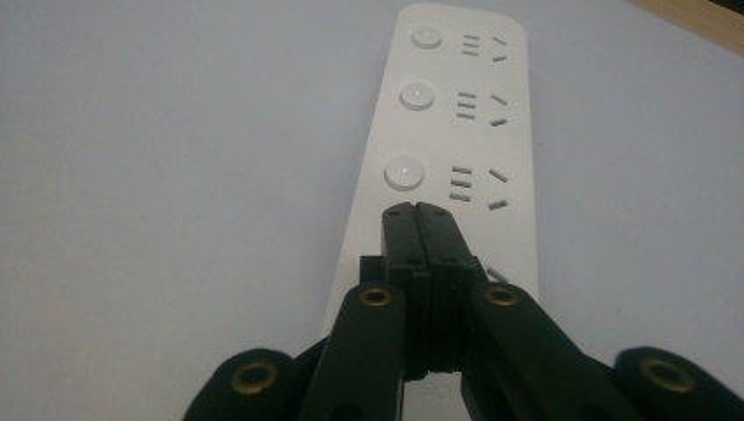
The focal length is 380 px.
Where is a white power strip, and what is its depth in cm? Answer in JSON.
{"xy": [448, 155], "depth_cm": 15.6}
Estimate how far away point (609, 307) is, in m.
0.16
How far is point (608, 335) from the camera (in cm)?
15.2
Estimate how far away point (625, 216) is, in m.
0.18
